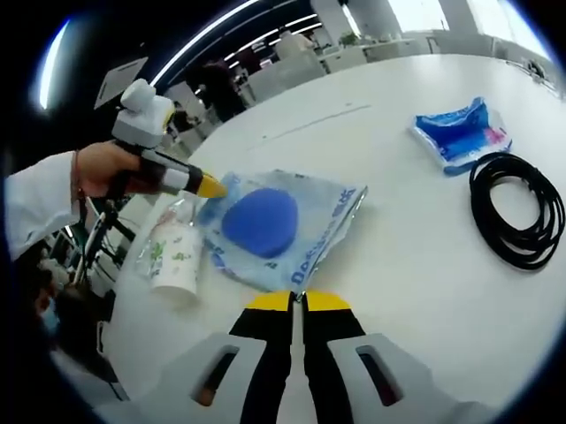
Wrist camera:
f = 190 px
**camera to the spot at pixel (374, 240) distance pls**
13.0 centimetres

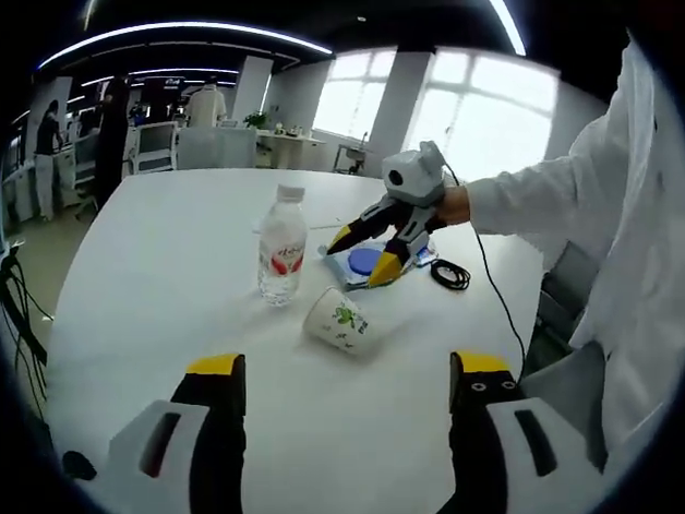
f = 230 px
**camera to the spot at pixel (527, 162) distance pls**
163.0 centimetres

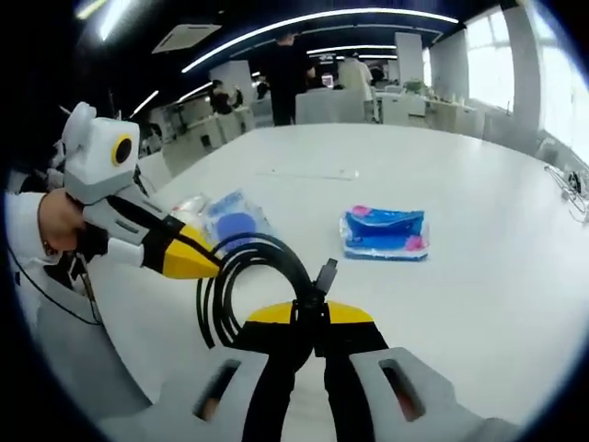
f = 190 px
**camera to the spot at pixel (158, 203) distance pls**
55.0 centimetres

